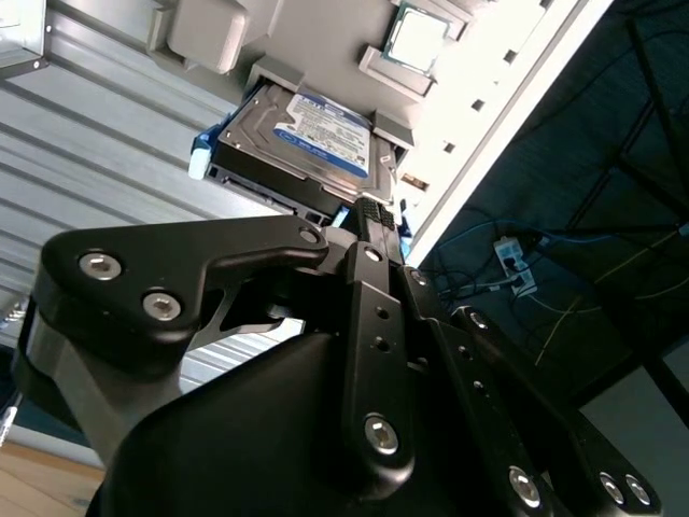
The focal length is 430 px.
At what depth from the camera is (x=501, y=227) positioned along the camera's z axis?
1.319 metres

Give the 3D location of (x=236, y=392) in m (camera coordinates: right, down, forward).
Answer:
(-0.017, 0.022, 0.068)

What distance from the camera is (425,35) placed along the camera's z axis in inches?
11.49

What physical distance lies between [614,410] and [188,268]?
190.1 cm

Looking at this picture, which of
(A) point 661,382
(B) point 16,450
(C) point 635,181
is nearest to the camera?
(B) point 16,450

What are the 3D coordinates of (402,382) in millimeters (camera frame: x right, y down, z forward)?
(11, 23, 78)

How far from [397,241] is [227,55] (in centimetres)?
11.9

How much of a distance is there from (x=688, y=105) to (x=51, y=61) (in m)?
1.375

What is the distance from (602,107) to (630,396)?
1.056m

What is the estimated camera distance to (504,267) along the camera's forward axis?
1366mm

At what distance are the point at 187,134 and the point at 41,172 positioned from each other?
0.151 m

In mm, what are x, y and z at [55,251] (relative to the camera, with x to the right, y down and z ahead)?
(-48, -1, 71)

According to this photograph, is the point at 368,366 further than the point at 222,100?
No

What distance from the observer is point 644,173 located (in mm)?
1188

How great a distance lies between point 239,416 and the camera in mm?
65

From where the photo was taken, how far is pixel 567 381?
1.661m

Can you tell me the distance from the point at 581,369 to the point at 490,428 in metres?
1.826

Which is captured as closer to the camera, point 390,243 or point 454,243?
point 390,243

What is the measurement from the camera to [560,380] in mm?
1660

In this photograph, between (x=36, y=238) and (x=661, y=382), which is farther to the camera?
(x=661, y=382)

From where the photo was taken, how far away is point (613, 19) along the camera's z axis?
997mm

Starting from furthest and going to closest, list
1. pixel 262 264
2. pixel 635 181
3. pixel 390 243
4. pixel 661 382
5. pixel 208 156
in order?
pixel 635 181
pixel 661 382
pixel 208 156
pixel 390 243
pixel 262 264

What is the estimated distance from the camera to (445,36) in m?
0.292
